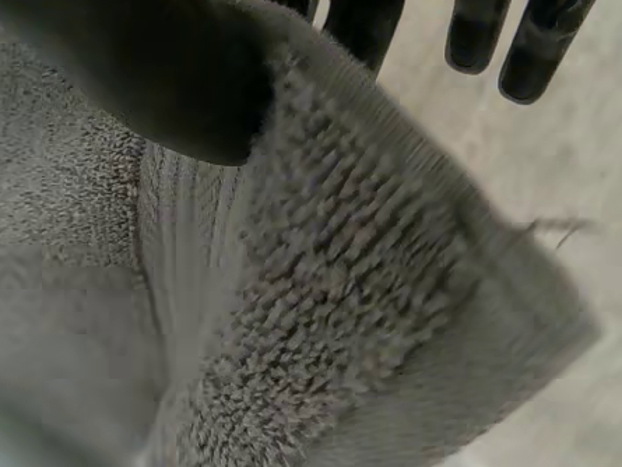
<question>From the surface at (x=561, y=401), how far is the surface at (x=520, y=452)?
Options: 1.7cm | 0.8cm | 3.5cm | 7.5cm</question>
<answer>7.5cm</answer>
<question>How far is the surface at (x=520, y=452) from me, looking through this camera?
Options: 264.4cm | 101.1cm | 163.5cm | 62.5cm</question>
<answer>62.5cm</answer>
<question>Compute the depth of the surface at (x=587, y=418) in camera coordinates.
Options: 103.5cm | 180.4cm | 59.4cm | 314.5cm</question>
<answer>59.4cm</answer>
